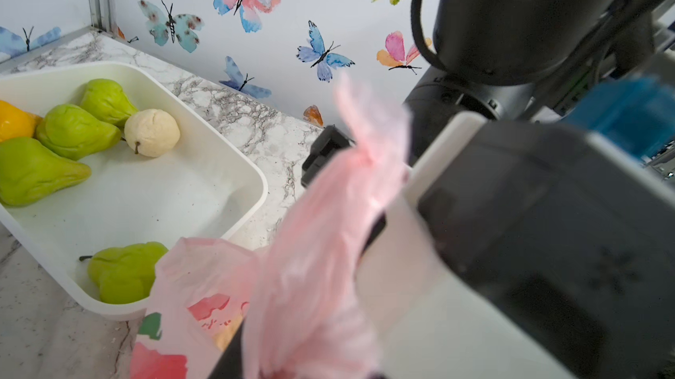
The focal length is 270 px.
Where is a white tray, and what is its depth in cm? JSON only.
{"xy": [194, 192], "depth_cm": 42.6}
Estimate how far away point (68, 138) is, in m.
0.345
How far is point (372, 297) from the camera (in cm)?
6.7
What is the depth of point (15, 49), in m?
0.477
